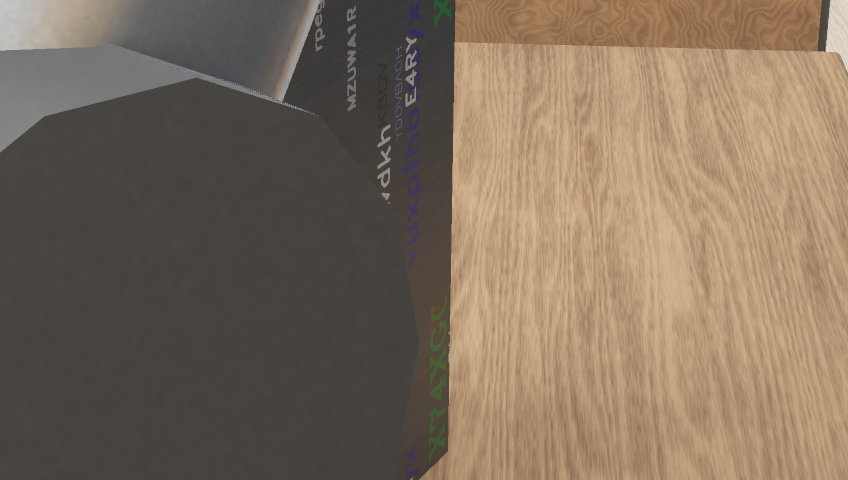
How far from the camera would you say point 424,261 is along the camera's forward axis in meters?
0.549

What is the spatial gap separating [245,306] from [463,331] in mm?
403

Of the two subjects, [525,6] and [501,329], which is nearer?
[501,329]

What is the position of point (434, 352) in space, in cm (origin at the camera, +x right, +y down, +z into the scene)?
(0.3, 3.1, 56.6)

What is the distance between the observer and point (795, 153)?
32.05 inches

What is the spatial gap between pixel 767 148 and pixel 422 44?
1.071ft

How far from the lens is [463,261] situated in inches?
28.10

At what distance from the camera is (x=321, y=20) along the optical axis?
0.472 metres

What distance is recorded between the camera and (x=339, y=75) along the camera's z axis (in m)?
0.485

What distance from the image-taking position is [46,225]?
23.7cm

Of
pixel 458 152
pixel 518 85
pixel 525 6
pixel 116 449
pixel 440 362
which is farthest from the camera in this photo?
pixel 525 6

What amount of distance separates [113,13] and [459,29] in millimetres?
835

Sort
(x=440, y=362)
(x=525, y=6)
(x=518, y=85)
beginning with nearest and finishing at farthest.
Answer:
(x=440, y=362), (x=518, y=85), (x=525, y=6)

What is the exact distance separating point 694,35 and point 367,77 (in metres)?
0.605

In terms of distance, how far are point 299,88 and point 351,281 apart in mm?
200

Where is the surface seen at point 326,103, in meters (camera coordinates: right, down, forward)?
(-0.023, -0.032, 0.482)

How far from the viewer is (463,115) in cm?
85.1

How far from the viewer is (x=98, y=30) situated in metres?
0.256

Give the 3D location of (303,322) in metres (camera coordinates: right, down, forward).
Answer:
(-0.016, 0.011, 0.270)

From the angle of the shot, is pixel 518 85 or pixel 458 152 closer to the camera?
pixel 458 152

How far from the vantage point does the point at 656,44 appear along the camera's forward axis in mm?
1083

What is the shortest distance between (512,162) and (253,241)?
546mm

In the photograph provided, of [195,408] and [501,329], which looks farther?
[501,329]
